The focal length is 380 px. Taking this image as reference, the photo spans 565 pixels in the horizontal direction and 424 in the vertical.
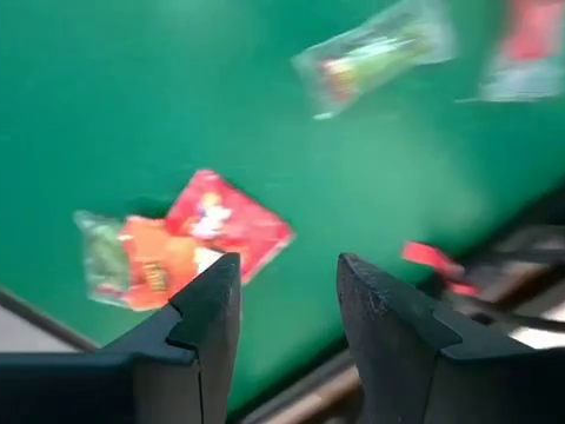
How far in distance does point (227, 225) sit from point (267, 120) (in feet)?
0.255

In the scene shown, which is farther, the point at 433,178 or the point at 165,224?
the point at 165,224

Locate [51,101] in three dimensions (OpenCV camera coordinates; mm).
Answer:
(-147, -70, 235)

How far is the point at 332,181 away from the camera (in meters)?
0.250

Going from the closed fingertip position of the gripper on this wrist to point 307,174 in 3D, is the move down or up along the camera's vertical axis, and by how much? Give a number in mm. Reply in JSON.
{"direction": "up", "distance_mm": 42}

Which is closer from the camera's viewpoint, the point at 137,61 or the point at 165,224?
the point at 137,61

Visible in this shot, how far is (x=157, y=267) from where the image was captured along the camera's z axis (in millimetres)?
282

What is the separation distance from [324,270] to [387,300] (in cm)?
21.0

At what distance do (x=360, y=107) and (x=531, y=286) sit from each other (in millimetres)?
170

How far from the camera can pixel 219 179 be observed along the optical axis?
252 millimetres

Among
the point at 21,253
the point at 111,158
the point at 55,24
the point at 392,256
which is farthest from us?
the point at 21,253

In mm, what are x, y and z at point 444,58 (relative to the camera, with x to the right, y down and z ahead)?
(86, -82, 207)

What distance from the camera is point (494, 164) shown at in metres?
0.236

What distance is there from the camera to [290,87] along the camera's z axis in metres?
0.222

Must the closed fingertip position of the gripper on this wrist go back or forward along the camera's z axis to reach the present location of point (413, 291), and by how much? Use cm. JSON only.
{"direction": "back", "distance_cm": 2.7}

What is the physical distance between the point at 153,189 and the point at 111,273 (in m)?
0.089

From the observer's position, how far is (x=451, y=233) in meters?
0.261

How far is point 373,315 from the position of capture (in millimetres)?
83

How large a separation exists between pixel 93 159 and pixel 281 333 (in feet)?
0.649

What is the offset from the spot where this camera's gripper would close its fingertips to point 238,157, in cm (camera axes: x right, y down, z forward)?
(-3.4, -5.3, 13.6)

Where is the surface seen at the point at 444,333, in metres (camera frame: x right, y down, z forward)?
(0.027, 0.020, 0.065)

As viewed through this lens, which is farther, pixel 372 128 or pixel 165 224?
pixel 165 224

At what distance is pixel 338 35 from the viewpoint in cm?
20.6

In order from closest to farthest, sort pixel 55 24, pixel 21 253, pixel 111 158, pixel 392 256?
pixel 55 24, pixel 111 158, pixel 392 256, pixel 21 253

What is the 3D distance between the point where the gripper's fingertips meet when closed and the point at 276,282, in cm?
18.7

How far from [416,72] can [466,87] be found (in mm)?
30

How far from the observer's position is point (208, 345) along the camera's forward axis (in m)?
0.066
